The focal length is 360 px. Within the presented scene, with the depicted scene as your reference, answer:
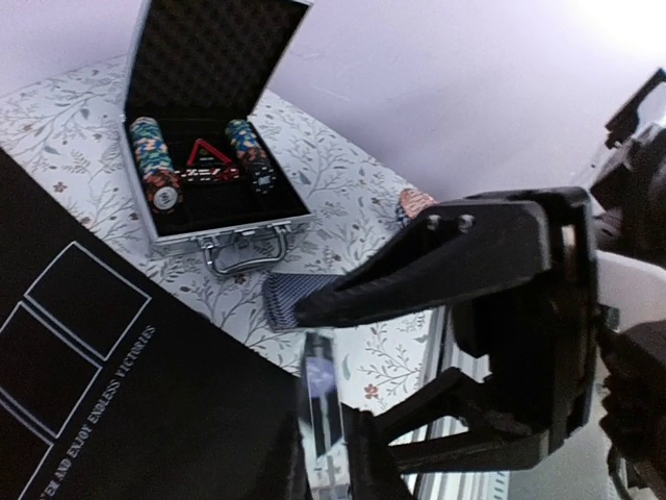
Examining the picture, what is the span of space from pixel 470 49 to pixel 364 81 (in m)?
0.228

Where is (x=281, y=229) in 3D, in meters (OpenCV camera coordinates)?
(-0.056, -0.018, 0.406)

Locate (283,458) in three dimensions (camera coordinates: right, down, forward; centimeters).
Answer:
(-1.0, 4.5, 6.5)

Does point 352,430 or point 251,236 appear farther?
point 251,236

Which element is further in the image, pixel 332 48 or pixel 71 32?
pixel 332 48

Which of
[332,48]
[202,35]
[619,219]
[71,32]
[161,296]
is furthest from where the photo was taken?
[332,48]

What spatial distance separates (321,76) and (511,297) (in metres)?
0.709

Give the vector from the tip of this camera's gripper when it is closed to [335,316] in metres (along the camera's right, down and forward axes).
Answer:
(0.001, -0.032, 0.004)

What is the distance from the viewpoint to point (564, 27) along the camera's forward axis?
1.550 feet

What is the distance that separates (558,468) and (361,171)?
0.614 meters

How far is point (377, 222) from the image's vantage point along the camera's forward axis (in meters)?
0.561

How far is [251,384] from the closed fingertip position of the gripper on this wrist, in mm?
223

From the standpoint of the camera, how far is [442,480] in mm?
315

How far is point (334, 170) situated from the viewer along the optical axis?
602mm

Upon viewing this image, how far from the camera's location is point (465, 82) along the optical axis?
0.611 metres

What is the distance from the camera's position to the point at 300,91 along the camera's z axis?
2.420 ft

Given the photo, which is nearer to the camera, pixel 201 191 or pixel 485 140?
pixel 201 191

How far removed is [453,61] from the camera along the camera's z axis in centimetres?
59.6

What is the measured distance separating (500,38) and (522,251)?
25.53 inches

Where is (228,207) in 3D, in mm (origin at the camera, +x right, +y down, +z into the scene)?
(-123, -46, 416)

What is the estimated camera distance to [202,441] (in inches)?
9.54

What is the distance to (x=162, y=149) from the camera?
1.230 ft

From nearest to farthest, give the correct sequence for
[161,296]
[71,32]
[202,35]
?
[161,296] < [202,35] < [71,32]

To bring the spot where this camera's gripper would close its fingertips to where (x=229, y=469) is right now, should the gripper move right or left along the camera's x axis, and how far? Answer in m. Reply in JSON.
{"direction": "left", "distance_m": 0.081}

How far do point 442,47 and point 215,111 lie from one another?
44.0 centimetres

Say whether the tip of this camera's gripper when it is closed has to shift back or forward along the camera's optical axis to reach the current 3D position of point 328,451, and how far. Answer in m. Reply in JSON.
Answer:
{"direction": "back", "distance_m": 0.023}

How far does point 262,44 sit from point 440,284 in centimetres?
44.3
